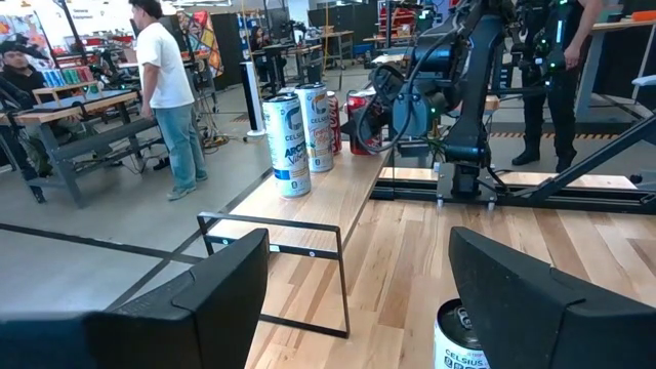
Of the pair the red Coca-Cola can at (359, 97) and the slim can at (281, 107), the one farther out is the red Coca-Cola can.
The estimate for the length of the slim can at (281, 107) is 15.6 centimetres.
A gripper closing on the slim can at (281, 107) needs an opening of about 5.5 centimetres.
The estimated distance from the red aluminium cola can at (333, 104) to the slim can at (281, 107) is 14.7 centimetres.
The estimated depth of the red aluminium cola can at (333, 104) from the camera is 59.5 centimetres.
